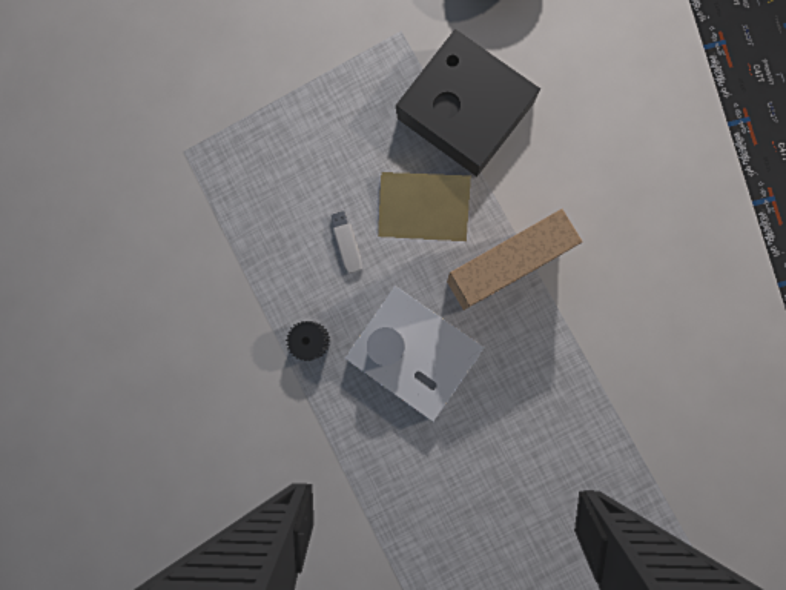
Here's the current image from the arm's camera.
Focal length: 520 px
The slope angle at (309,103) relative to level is 0 deg.
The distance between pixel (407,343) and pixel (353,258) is 8.4 cm.
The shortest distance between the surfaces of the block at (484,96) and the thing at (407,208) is 0.5 cm.
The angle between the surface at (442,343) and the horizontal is 0 deg.
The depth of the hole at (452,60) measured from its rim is 1.4 cm.
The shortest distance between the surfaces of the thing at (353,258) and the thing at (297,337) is 4.8 cm.
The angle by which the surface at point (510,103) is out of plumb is 90 deg.
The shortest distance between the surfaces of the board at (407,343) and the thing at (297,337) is 1.8 cm.
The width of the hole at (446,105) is 2.2 cm.
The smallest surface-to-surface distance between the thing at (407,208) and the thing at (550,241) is 2.1 cm.
